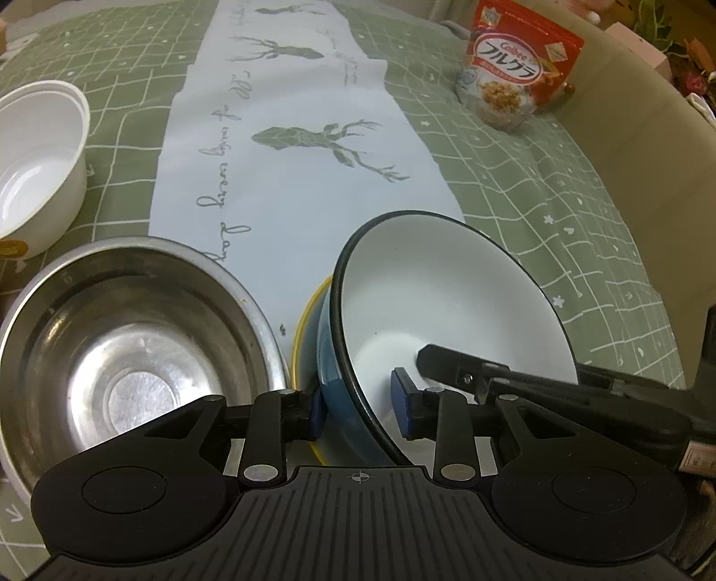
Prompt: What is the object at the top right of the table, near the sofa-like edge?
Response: A red Calbee cereal bag

Prompt: depth of the blue bowl at 448,295
Give it in centimeters.
Response: approximately 18.5 centimeters

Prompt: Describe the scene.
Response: A black gripper is holding a tilted white bowl over a table covered with a green checked cloth and a white runner printed with deer. A metal bowl and another white bowl are on the left. A red food bag stands near the back.

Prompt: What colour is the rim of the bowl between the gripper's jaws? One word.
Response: Black

